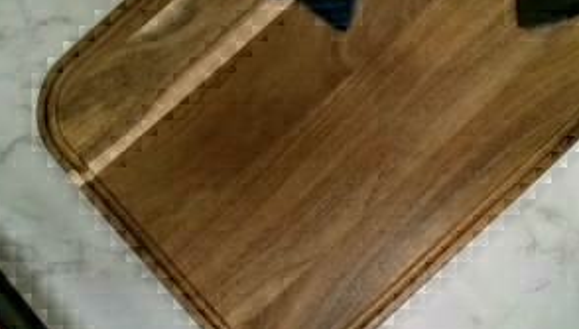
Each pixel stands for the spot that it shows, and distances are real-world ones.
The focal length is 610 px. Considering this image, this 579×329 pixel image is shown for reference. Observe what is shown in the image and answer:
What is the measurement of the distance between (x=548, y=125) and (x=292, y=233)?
0.204 metres

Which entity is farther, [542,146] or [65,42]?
[65,42]

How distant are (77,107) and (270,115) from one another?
14.8 cm

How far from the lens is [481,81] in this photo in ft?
1.469

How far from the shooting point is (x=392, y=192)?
44.2 cm

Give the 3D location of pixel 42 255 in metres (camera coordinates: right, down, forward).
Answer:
(-0.187, 0.069, 0.469)

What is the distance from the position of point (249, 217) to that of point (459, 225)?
154mm

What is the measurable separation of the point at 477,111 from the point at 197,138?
0.209 meters

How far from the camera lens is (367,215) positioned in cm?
44.1

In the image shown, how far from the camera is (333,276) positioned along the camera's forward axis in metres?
0.437

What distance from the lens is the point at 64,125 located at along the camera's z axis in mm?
473

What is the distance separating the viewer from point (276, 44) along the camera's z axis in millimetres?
463

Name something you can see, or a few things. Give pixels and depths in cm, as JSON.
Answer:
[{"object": "dark cutting board", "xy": [333, 174], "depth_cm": 44.7}]

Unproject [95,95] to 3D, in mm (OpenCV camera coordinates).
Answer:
(-148, -52, 472)

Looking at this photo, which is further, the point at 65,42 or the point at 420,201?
the point at 65,42

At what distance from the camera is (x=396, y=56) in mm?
455

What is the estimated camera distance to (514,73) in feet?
1.466
